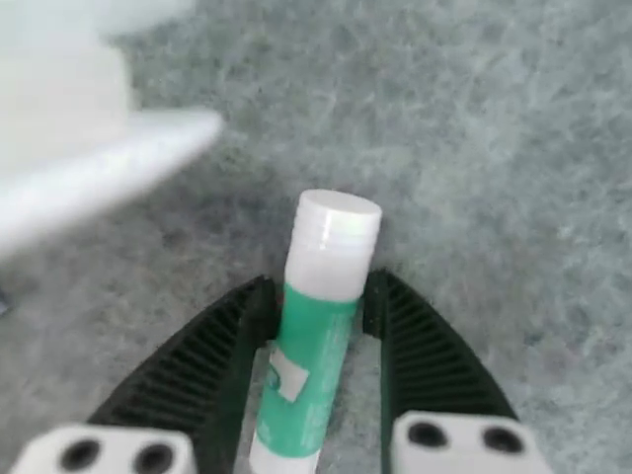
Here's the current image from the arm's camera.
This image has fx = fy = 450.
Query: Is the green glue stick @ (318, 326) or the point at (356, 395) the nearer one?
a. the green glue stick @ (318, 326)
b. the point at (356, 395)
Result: a
